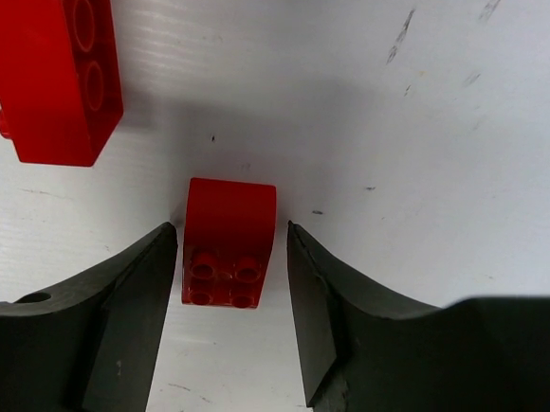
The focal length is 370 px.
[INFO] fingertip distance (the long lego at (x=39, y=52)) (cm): 9.3
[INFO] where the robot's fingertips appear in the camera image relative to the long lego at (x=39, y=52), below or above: below
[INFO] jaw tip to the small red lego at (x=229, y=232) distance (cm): 2.1
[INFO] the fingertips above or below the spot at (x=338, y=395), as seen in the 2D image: above
